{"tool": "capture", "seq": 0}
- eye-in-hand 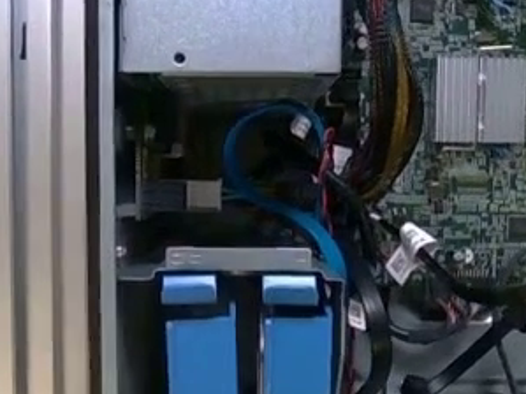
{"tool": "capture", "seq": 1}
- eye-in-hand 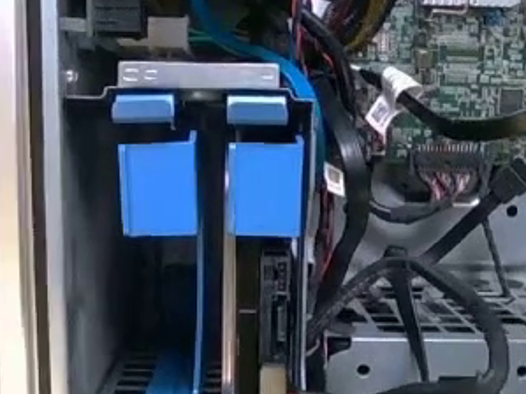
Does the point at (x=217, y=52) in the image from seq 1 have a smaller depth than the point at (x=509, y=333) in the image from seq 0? yes
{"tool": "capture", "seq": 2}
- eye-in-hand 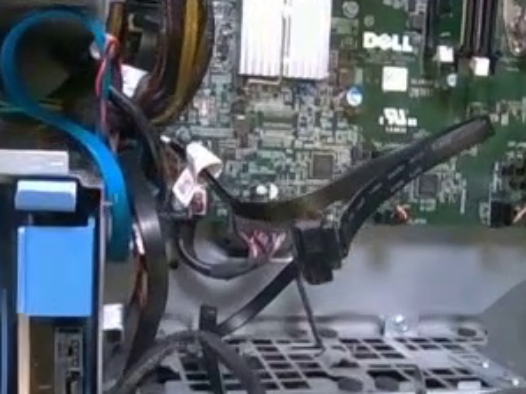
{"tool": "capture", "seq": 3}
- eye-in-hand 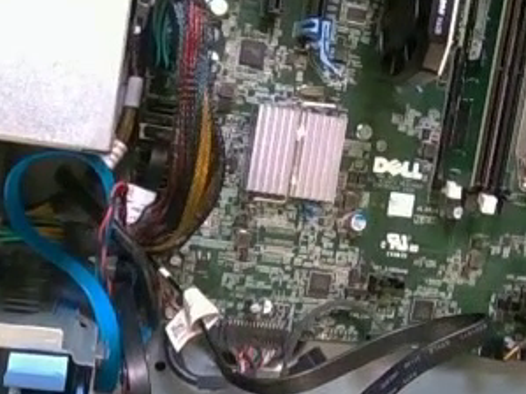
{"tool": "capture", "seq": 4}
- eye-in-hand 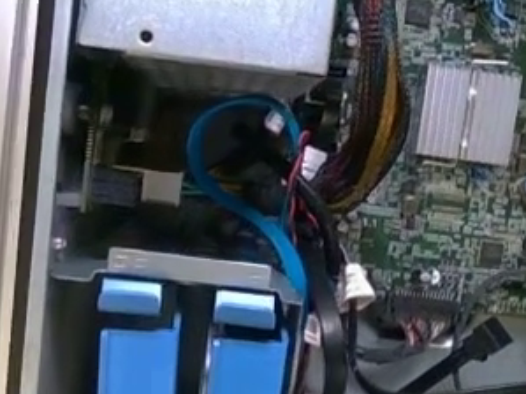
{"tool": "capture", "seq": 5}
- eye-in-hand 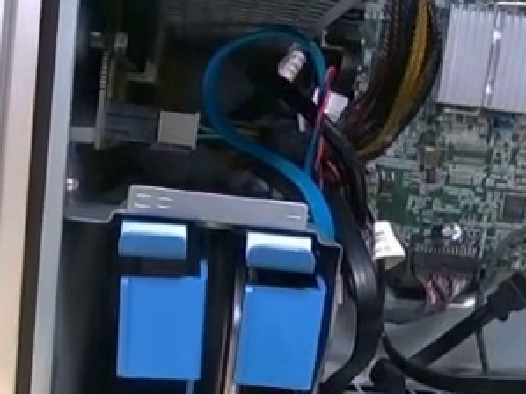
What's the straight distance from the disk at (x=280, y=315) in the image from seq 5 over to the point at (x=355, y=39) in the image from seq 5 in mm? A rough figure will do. 154
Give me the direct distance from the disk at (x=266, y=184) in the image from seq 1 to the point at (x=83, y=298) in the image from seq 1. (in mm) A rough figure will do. 76
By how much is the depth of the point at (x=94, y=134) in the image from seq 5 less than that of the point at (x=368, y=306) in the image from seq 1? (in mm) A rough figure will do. 123
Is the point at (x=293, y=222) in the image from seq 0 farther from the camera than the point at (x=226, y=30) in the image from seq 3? no
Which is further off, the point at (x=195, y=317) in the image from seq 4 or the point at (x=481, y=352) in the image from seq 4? point at (x=481, y=352) in the image from seq 4
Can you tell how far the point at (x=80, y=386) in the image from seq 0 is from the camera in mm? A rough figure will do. 360
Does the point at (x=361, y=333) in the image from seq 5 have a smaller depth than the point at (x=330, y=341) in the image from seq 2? yes
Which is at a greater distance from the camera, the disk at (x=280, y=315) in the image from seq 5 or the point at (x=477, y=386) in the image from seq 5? point at (x=477, y=386) in the image from seq 5
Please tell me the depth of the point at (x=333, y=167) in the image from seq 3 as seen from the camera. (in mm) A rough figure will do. 335
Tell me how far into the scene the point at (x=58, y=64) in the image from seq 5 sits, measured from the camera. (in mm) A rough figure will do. 151
